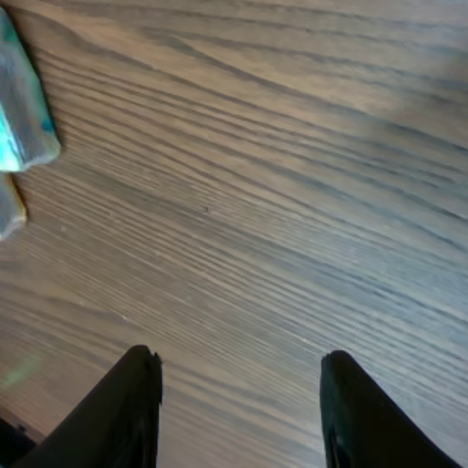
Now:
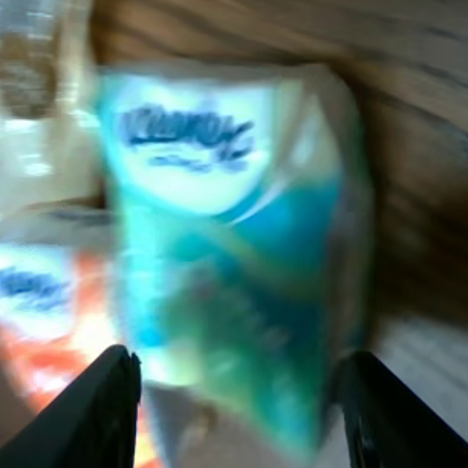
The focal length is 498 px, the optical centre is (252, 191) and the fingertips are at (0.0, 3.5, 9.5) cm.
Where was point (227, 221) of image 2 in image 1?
out of view
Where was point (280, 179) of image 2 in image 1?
out of view
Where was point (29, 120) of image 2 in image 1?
out of view
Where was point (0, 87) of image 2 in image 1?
out of view
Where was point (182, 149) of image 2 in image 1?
out of view
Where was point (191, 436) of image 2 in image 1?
[16, 222]
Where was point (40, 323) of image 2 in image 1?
out of view
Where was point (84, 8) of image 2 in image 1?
out of view
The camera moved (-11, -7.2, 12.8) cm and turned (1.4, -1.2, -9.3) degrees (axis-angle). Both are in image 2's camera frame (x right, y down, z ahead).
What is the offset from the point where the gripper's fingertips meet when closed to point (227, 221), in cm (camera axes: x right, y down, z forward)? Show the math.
Same point in image 1: out of view, so can't triangulate
Estimated depth ≈ 8.8 cm
Right of the camera = (x - centre x) · depth / focal length = (227 - 252) · 8.8 / 498 = -0.4 cm
Down from the camera = (y - centre y) · depth / focal length = (221 - 191) · 8.8 / 498 = 0.5 cm
Offset = (right, down, depth) - fingertips = (-0.4, 0.5, 8.8) - (0.0, 3.5, 9.5) = (-0.4, -3.0, -0.7) cm
Between the fingers? no
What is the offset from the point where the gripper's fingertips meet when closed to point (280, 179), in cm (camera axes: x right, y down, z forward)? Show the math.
Same point in image 1: out of view, so can't triangulate
Estimated depth ≈ 8.2 cm
Right of the camera = (x - centre x) · depth / focal length = (280 - 252) · 8.2 / 498 = 0.5 cm
Down from the camera = (y - centre y) · depth / focal length = (179 - 191) · 8.2 / 498 = -0.2 cm
Offset = (right, down, depth) - fingertips = (0.5, -0.2, 8.2) - (0.0, 3.5, 9.5) = (0.5, -3.7, -1.3) cm
Between the fingers? no
